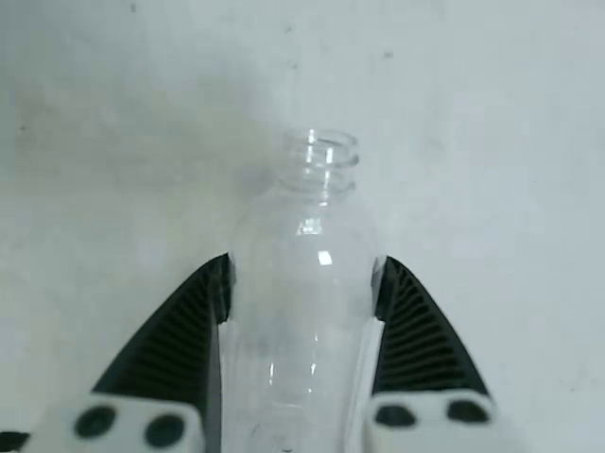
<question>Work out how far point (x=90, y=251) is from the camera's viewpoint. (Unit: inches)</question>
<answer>Close to 6.3in.</answer>
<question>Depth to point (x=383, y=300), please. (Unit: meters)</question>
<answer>Maybe 0.124m.</answer>
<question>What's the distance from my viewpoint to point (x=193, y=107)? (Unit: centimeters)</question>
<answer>Approximately 14.7cm.</answer>
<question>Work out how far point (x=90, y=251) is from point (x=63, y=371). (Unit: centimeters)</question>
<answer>My estimate is 5.5cm.</answer>
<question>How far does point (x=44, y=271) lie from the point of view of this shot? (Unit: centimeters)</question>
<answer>Roughly 16.2cm.</answer>
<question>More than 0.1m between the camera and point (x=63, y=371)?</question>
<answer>yes</answer>
